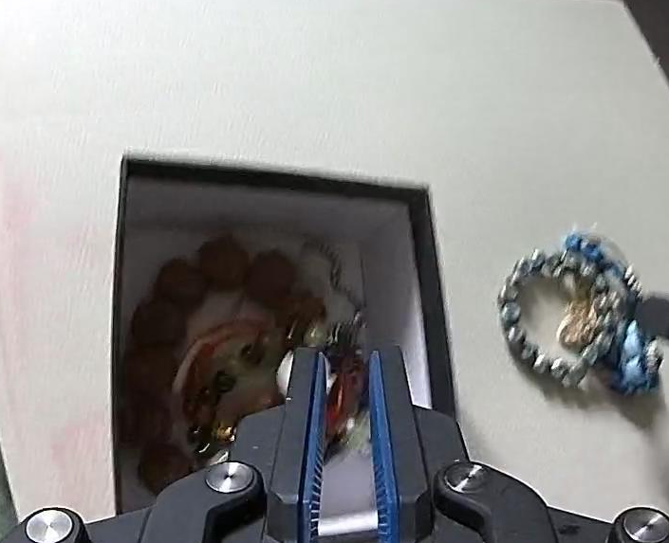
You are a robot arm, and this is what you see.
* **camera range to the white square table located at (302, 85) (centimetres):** 26.4
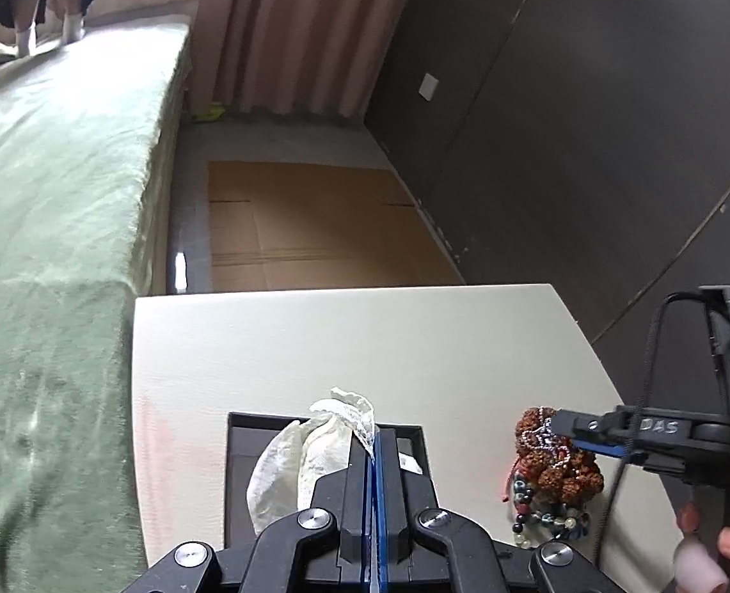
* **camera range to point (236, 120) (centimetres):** 145.2
